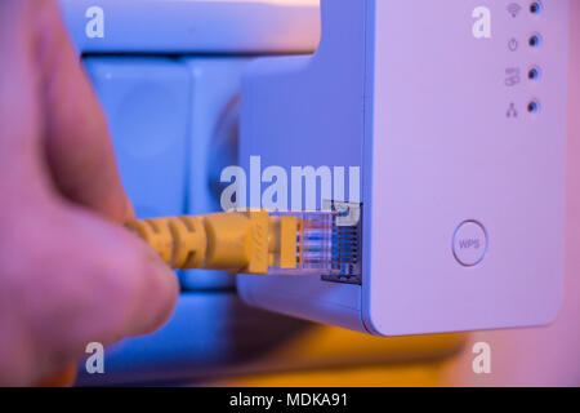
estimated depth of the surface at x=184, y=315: 22.7cm.
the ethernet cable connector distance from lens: 19.0cm.
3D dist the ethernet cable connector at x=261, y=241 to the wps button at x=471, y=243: 3.6cm.
